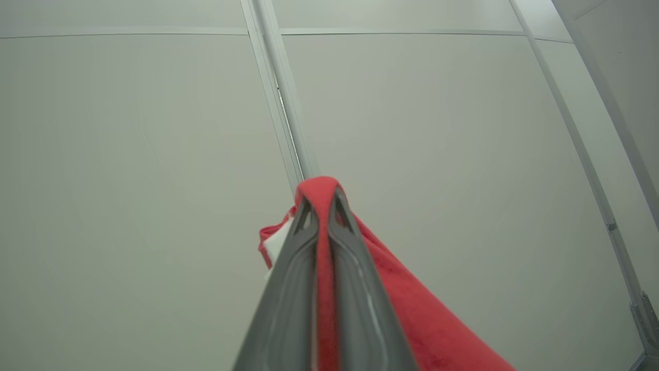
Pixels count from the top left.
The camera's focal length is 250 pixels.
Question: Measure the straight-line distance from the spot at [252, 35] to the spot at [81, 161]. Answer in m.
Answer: 0.421 metres

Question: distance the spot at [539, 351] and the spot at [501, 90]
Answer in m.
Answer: 0.752 metres

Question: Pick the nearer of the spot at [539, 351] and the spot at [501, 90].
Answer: the spot at [539, 351]

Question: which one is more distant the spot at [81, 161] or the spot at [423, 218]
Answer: the spot at [423, 218]

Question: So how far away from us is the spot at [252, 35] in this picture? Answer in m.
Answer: 0.578 metres

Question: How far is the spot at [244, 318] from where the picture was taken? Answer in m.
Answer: 0.410 metres

